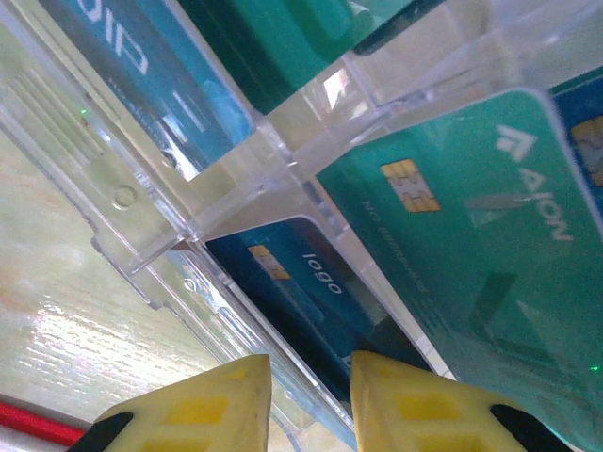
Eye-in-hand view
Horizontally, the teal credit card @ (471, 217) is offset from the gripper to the right.
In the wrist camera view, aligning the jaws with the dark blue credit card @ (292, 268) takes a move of 0.00 m left and 0.03 m up.
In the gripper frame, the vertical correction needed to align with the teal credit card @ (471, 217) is 0.05 m up.
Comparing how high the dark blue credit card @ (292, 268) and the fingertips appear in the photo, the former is higher.
